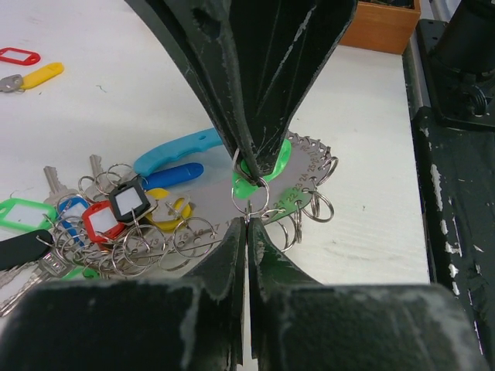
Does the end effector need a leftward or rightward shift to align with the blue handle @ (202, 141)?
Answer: Left.
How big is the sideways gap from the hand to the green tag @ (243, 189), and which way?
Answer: Left 0.2 cm.
